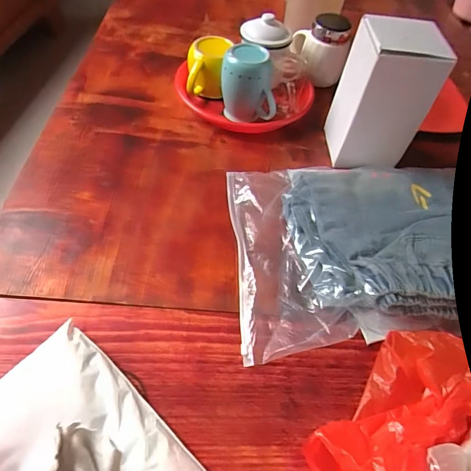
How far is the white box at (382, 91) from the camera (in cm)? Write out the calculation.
Endpoints: (416, 19), (364, 166)
Actual size ≈ 24.1 cm
Apparent size = sqrt((416 - 364)^2 + (166 - 19)^2) = 156 px
Focal length ≈ 380 px
Depth = focal length * actual size / apparent size = 380 * 24.1 / 156 = 58.7 cm
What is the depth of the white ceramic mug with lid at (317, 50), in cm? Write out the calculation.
Endpoints: (321, 13), (320, 87)
Actual size ≈ 14.5 cm
Apparent size = sqrt((321 - 320)^2 + (87 - 13)^2) = 74 px
Depth = focal length * actual size / apparent size = 380 * 14.5 / 74 = 74.5 cm
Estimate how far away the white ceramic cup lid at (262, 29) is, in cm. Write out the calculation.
Endpoints: (239, 33), (291, 33)
Actual size ≈ 9.3 cm
Apparent size = 291 - 239 = 52 px
Depth = focal length * actual size / apparent size = 380 * 9.3 / 52 = 68.0 cm
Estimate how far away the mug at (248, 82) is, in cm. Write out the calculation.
Endpoints: (247, 43), (247, 122)
Actual size ≈ 13.6 cm
Apparent size = 122 - 43 = 79 px
Depth = focal length * actual size / apparent size = 380 * 13.6 / 79 = 65.4 cm
